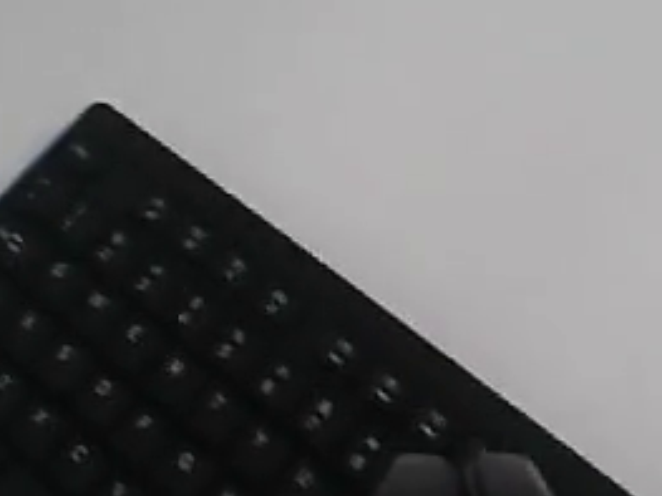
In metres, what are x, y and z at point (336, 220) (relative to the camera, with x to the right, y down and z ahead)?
(0.002, -0.010, 0.430)

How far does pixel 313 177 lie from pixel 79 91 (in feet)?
0.343

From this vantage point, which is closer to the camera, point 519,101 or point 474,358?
point 474,358

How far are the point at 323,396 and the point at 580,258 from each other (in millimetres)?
96

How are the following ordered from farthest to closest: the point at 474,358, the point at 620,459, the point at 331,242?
the point at 331,242 > the point at 474,358 > the point at 620,459

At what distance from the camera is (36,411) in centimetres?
40.2

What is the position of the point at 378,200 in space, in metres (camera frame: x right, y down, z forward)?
(0.017, -0.017, 0.430)

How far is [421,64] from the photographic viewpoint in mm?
453

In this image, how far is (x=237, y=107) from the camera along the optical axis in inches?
18.24

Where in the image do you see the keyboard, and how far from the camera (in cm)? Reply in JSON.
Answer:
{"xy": [144, 429], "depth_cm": 39.0}

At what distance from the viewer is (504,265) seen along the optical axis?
0.406m

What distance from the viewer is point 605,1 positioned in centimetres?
44.7

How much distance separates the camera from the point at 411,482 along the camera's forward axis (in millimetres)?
108

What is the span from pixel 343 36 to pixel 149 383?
0.154 m

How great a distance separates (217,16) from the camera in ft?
1.597

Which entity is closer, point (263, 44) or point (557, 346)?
point (557, 346)

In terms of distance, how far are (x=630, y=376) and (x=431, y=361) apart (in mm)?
62

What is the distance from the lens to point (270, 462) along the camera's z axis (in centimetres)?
37.5
